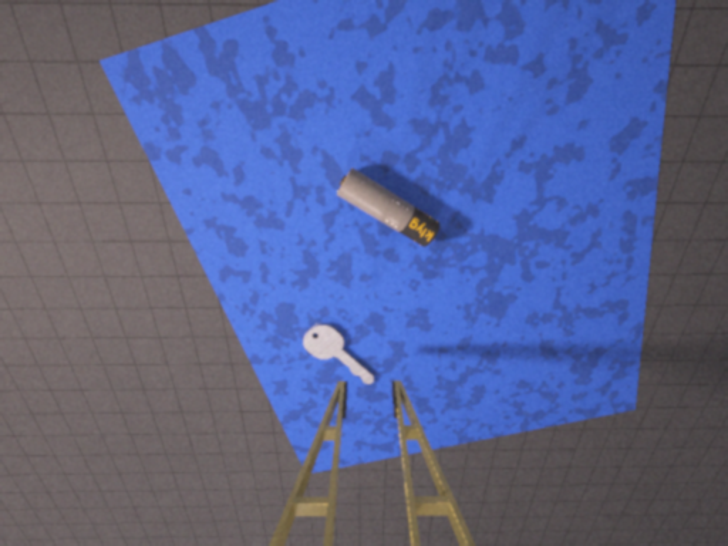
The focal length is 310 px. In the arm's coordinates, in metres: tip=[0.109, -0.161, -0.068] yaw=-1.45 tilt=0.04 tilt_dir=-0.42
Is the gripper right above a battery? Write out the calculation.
Battery: at (388, 208)
Where the gripper would land: (368, 349)
Offset right in the image ≈ 0.011 m
Offset up in the image ≈ 0.087 m
Image right, in the arm's axes = (cos(yaw), sin(yaw)) = (cos(-1.45), sin(-1.45)) = (0.121, -0.993)
Image up, in the arm's axes = (-sin(yaw), cos(yaw)) = (0.993, 0.121)
Move = offset right × image right + offset up × image up = 0.011 × (0.121, -0.993) + 0.087 × (0.993, 0.121) = (0.088, 0.000) m
Goal = tip + move = (0.109, -0.161) + (0.088, 0.000) = (0.197, -0.161) m
Length of the move = √(0.088² + 0.000²) = 0.088 m
Lined up (within 0.02 m)? 0.088 ≥ 0.02, so no
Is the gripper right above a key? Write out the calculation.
Key: at (333, 347)
Where the gripper would land: (368, 349)
Offset right in the image ≈ -0.021 m
Offset up in the image ≈ 0.005 m
Image right, in the arm's axes = (cos(yaw), sin(yaw)) = (cos(-1.45), sin(-1.45)) = (0.121, -0.993)
Image up, in the arm's axes = (-sin(yaw), cos(yaw)) = (0.993, 0.121)
Move = offset right × image right + offset up × image up = -0.021 × (0.121, -0.993) + 0.005 × (0.993, 0.121) = (0.002, 0.021) m
Goal = tip + move = (0.109, -0.161) + (0.002, 0.021) = (0.111, -0.140) m
Length of the move = √(0.002² + 0.021²) = 0.021 m
Lined up (within 0.02 m)? 0.021 ≥ 0.02, so no
